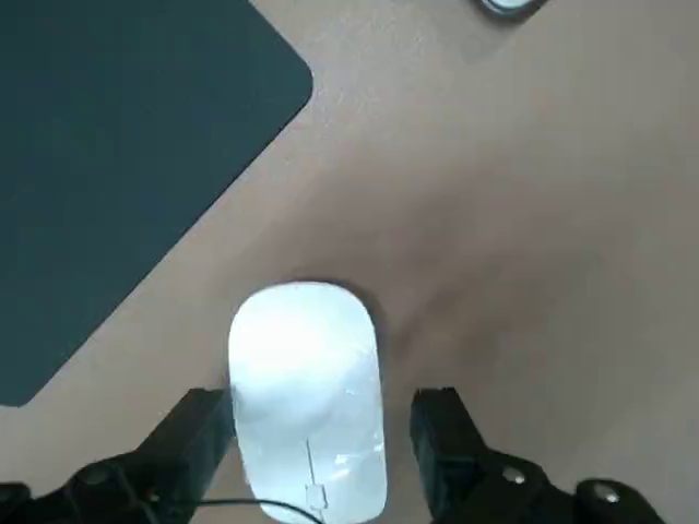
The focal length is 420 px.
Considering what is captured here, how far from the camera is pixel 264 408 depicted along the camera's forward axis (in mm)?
161

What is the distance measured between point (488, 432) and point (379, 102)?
0.144 m

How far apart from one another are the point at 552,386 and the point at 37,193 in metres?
0.229

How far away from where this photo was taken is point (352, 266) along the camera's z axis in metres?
0.171

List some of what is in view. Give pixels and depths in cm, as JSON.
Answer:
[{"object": "white mouse", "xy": [308, 399], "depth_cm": 15.8}]

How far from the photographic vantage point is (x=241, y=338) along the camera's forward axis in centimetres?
15.8

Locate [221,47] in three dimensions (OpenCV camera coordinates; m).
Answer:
(-0.049, -0.081, 0.155)

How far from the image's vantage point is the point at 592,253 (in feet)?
0.530

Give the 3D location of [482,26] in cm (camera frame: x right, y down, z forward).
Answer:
(4.5, -8.4, 14.6)

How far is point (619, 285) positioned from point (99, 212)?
0.211m

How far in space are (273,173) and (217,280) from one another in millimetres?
51

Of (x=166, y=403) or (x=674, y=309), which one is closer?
(x=674, y=309)

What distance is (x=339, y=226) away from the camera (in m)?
0.167

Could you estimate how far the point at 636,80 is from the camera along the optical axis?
0.147 meters

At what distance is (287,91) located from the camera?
0.515 ft

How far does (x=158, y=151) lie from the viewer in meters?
0.166

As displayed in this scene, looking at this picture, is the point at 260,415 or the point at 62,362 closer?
the point at 260,415
